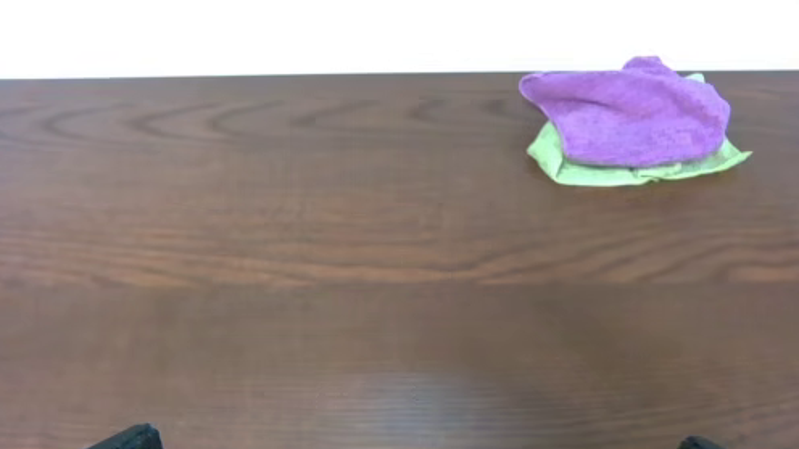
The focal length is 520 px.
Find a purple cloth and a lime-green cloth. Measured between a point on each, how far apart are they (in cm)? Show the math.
Purple cloth: pixel (638, 118), depth ~ 54.2 cm
Lime-green cloth: pixel (574, 174), depth ~ 54.1 cm
Gap across the image ~ 9.1 cm
Depth gap = 54.2 - 54.1 = 0.1 cm
Distance = sqrt(gap across the image**2 + depth gap**2) = sqrt(9.1**2 + 0.1**2) = 9.1 cm
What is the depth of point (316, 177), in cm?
55.0
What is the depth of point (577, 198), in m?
0.527
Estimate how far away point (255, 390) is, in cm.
40.1
